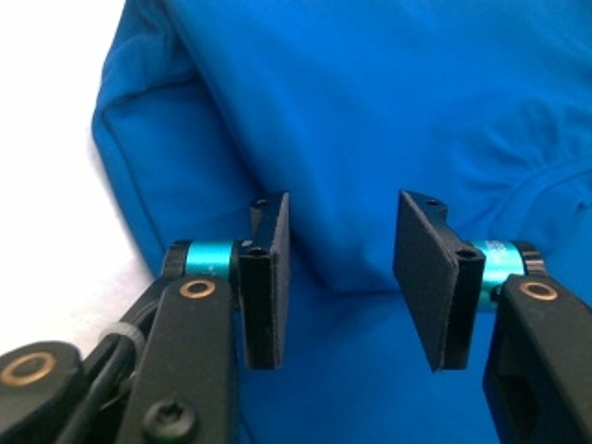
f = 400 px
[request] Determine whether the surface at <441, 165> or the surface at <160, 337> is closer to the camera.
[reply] the surface at <160, 337>
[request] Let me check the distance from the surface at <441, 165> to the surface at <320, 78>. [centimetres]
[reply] approx. 6.7 cm
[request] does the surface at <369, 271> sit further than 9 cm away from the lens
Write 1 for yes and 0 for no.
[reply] 1
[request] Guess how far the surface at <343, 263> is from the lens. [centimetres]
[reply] approx. 13.3 cm
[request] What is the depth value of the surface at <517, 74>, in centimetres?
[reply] approx. 21.8 cm
